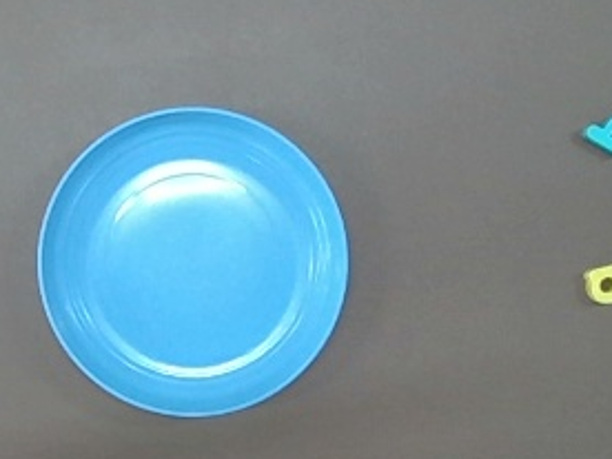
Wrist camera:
The picture puts the empty blue plate at (196,260) at a depth of 562 mm.
The estimated depth of the spot at pixel (500,340) from the camera is 599 mm.
The spot at pixel (564,338) is at a depth of 605 mm.
The depth of the spot at pixel (464,145) is 594 mm.
The picture puts the spot at pixel (94,174) at a depth of 544 mm.
Seen from the camera, the spot at pixel (65,404) lies at a depth of 554 mm.
The real-world distance between the spot at pixel (564,338) and the empty blue plate at (196,260) is approximately 255 mm.
The spot at pixel (484,313) has a depth from the camera of 597 mm.
